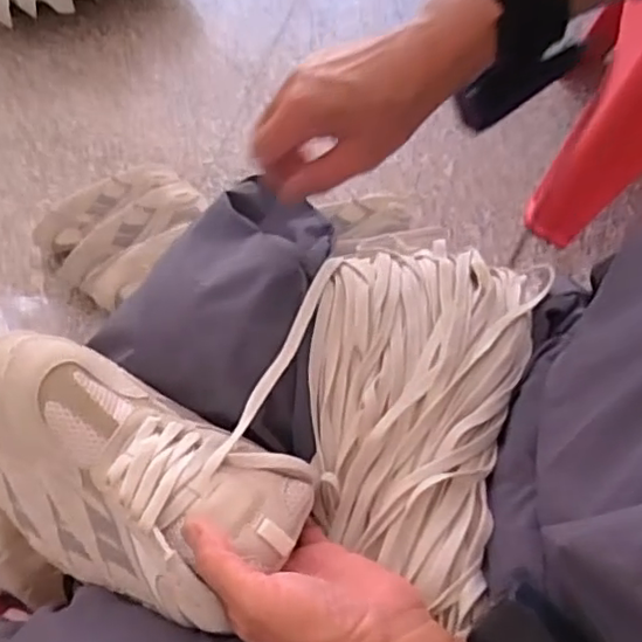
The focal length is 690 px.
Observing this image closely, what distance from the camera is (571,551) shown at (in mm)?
290

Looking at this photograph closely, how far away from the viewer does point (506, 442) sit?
40.0 centimetres

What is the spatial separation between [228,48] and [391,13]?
0.982 ft

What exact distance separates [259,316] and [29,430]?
0.509ft

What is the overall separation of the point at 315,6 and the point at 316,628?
120.5 cm

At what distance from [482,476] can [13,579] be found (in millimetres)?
355

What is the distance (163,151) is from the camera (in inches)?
43.21

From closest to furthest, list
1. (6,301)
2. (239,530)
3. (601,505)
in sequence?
(601,505), (239,530), (6,301)

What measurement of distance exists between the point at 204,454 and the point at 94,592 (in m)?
0.117

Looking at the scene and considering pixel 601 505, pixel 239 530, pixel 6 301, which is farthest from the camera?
pixel 6 301

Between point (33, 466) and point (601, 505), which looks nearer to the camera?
point (601, 505)

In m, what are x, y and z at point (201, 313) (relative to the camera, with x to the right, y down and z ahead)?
(-0.078, -0.003, 0.433)

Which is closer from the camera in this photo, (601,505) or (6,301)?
(601,505)

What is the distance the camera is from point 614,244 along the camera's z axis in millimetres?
1137

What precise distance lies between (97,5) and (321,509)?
1.140 meters

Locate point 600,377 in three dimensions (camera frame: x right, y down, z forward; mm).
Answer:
(120, 28, 328)

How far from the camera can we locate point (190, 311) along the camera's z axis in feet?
1.427

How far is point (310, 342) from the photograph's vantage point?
43.4cm

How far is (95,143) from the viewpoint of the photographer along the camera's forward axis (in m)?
1.120

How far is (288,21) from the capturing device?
50.08 inches

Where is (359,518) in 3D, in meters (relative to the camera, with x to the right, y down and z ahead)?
(0.020, 0.115, 0.393)

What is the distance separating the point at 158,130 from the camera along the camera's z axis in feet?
3.742
